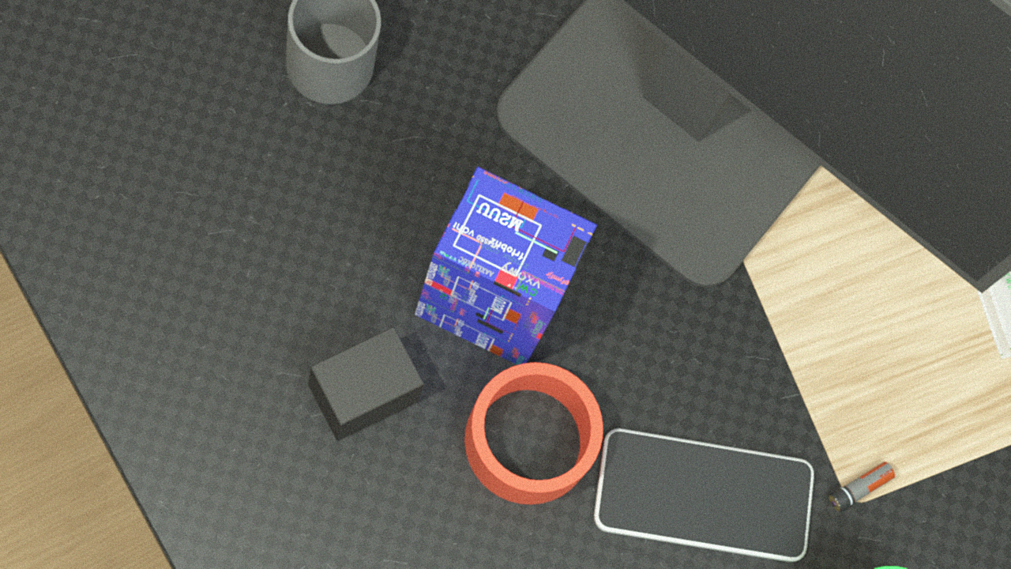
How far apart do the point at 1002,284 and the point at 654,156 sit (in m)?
0.279

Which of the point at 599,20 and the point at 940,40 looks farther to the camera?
the point at 599,20

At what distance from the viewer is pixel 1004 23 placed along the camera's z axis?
1131 millimetres

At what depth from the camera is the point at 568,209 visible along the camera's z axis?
152.2cm

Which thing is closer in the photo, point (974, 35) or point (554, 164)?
point (974, 35)

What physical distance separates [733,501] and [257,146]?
436mm

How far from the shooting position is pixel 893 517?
148.7cm

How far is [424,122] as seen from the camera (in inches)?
60.10

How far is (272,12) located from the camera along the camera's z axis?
1.536 meters

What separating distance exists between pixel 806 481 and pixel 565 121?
32.2 centimetres

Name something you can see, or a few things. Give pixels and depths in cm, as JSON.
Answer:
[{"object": "battery", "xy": [862, 486], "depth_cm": 147.5}, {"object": "phone", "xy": [704, 495], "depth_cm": 146.5}]

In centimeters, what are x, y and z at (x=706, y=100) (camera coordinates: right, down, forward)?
(14.6, -13.3, 147.5)

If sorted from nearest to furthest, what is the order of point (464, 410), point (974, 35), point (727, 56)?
point (974, 35) < point (727, 56) < point (464, 410)

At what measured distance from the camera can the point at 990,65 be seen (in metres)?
1.172

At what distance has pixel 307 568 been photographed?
4.670 feet

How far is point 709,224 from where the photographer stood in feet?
4.991

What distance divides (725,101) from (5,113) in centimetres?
52.6

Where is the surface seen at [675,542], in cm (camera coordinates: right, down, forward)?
(12.2, 18.5, 145.7)
